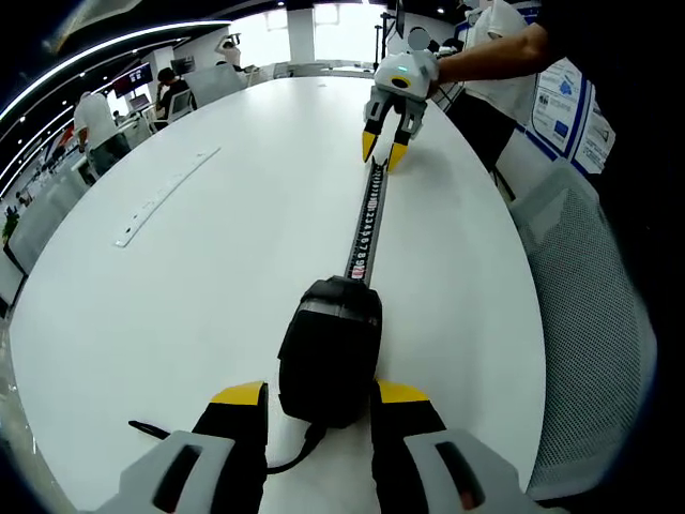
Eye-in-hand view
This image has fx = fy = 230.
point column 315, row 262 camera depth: 0.221m
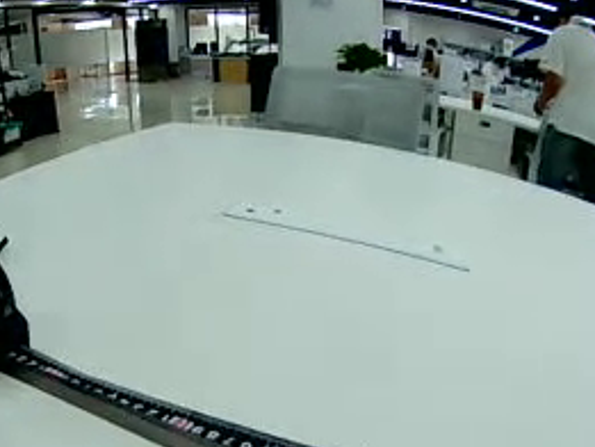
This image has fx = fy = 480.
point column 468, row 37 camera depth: 6.296m
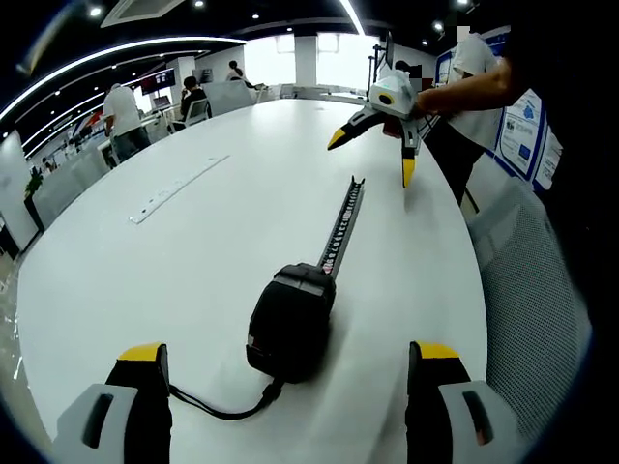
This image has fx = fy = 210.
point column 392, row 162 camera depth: 0.466m
